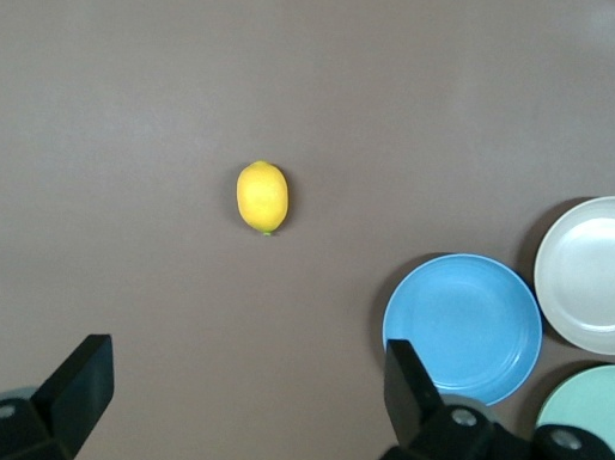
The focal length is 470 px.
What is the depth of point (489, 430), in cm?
10.1
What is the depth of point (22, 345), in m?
0.628
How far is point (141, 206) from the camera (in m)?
0.622
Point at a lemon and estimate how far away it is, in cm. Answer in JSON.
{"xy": [263, 190], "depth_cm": 55.9}
